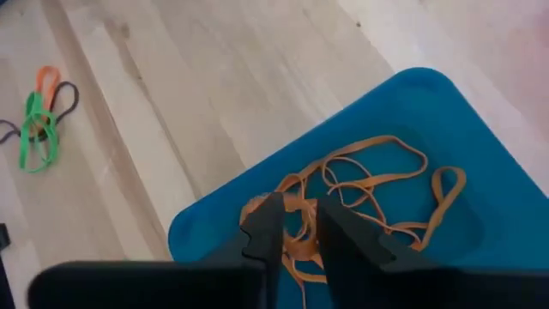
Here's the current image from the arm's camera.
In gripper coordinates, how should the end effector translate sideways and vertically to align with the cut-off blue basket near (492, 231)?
0.131 meters to the right; 0.054 meters down
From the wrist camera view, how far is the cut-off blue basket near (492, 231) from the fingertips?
Around 0.152 meters
